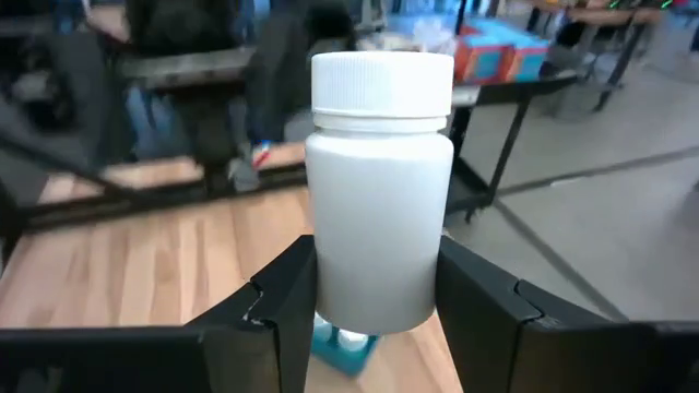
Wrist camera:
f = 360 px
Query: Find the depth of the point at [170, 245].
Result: About 654 mm.
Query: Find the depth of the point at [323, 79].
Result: About 80 mm.
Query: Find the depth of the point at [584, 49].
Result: About 2943 mm.
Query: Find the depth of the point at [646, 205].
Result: About 2240 mm.
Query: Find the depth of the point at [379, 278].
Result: About 89 mm.
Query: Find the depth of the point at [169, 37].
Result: About 194 mm.
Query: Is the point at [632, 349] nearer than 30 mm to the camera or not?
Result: No.
